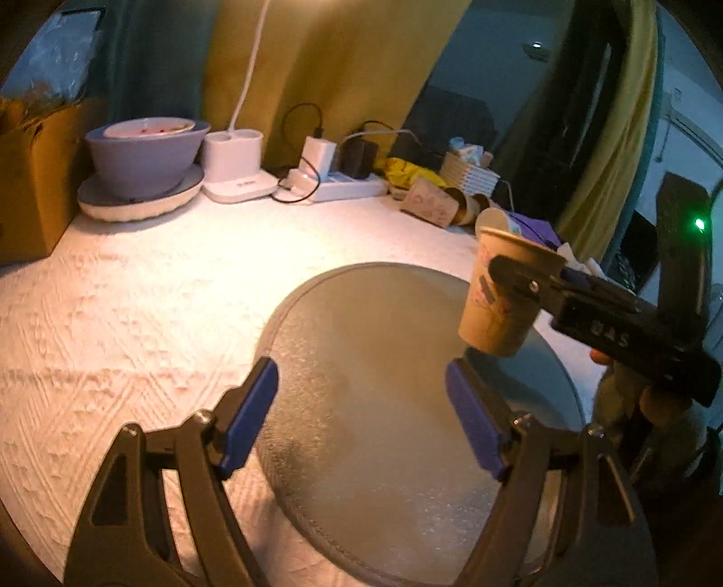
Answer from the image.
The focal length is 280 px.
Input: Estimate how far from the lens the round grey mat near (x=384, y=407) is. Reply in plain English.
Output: 6.4 inches from the camera.
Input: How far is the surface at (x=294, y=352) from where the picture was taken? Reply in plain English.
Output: The surface at (x=294, y=352) sits about 6.9 inches away.
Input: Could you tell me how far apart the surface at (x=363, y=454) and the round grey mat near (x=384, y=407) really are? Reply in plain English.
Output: About 1.4 inches.
